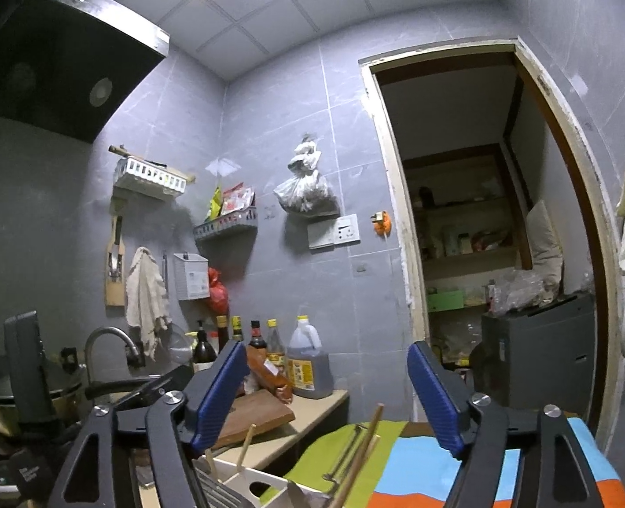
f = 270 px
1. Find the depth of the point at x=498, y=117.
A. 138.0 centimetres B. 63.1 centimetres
A
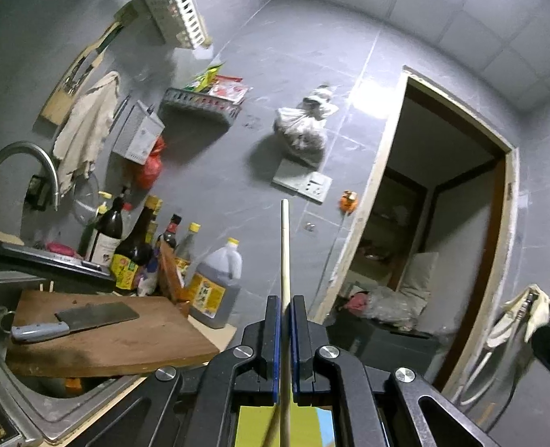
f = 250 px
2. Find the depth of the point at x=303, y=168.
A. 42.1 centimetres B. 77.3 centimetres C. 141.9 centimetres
B
